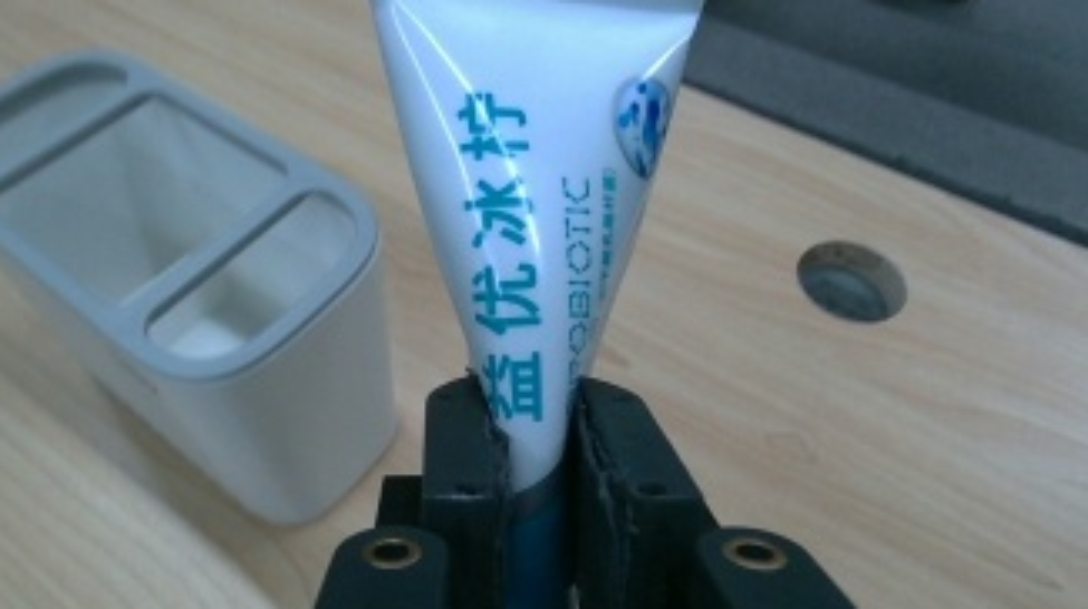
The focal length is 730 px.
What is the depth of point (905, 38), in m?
1.413
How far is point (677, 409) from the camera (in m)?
0.302
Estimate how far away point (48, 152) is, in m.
0.227
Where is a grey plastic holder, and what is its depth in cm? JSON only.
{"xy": [175, 276], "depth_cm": 19.4}
